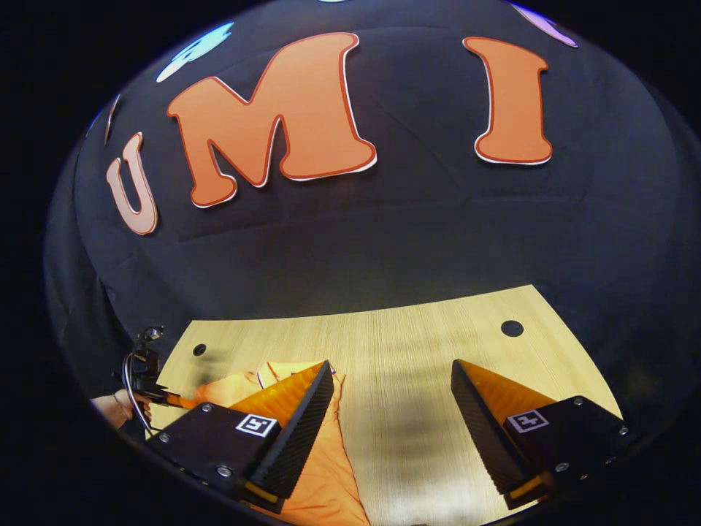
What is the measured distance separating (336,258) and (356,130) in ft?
0.919

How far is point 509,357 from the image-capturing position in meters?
0.350

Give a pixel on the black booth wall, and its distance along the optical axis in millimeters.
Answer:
[384, 241], 442 millimeters

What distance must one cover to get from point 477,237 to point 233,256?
1.737ft

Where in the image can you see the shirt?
[326, 475]

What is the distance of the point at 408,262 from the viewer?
0.472 m

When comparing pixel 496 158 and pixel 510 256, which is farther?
pixel 510 256

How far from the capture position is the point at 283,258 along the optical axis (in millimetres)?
486

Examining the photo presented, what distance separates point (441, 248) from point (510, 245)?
160 millimetres

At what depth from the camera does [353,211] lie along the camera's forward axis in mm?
404

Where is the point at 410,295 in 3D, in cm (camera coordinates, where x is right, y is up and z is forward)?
(14.3, -8.8, 53.9)

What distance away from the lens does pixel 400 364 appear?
1.378ft

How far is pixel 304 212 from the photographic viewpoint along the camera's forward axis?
412 mm

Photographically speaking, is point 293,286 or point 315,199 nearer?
point 315,199

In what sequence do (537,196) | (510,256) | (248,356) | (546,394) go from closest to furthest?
(546,394), (537,196), (510,256), (248,356)

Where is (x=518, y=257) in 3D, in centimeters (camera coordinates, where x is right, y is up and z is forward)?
(38.0, 1.7, 43.5)

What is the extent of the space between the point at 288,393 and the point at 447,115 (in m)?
0.408

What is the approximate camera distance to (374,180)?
1.180 feet

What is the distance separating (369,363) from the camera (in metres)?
0.442
